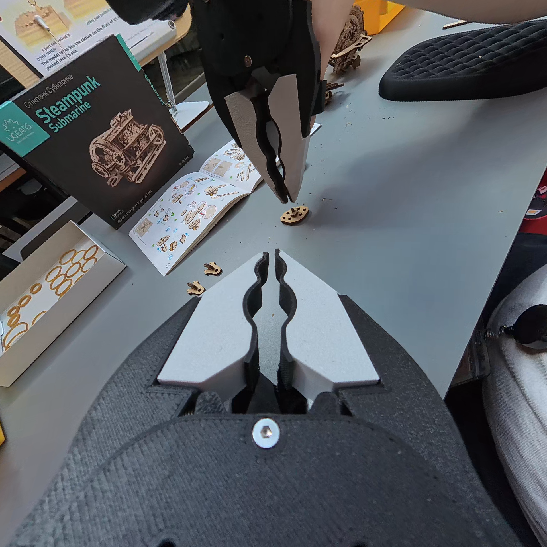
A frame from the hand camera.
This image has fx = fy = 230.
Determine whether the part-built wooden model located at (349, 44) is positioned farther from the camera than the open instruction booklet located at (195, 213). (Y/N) Y
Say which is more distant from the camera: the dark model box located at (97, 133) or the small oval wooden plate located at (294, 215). the dark model box
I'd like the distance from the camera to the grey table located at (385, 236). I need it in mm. 205 mm
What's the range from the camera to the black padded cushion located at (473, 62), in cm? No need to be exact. 26 cm
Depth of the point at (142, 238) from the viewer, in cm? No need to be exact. 33 cm
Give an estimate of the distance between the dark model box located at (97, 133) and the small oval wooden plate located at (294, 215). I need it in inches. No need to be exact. 12 in
